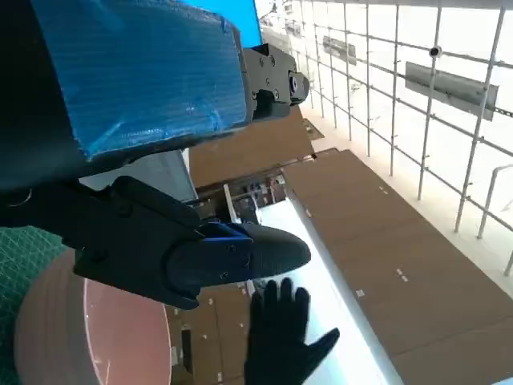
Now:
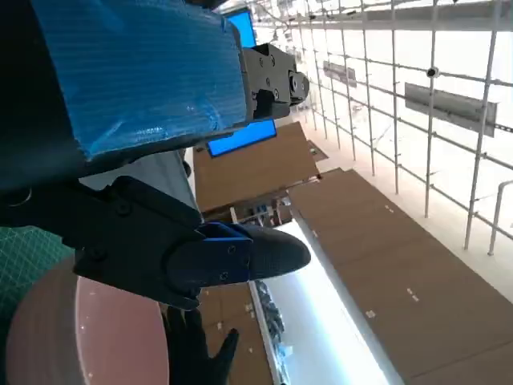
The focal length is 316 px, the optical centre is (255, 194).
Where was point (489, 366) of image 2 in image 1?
[470, 344]
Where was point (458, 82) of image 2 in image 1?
[461, 62]
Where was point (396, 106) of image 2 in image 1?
[395, 86]
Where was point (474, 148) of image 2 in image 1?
[472, 132]
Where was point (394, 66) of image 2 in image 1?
[397, 43]
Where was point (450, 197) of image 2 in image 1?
[444, 181]
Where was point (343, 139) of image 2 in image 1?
[340, 119]
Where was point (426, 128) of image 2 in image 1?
[424, 110]
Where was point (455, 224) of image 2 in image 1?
[447, 207]
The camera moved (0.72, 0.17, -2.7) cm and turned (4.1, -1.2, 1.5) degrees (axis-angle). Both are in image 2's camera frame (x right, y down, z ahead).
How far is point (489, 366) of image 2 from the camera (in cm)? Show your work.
In image 1: (470, 344)
Lens distortion: small
Corrected for the turn = (470, 344) rotated by (-4.1, 1.2, -1.5) degrees = (493, 369)
Shift in x = 493 − 489 = 4 px, too small to triangulate
Depth by eye ≈ 188.1 cm
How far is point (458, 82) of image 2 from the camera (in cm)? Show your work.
In image 1: (461, 62)
Lens distortion: small
Corrected for the turn = (461, 62) rotated by (-4.1, 1.2, -1.5) degrees = (462, 81)
Shift in x = 462 − 458 = 4 px, too small to triangulate
Depth by eye ≈ 279.1 cm
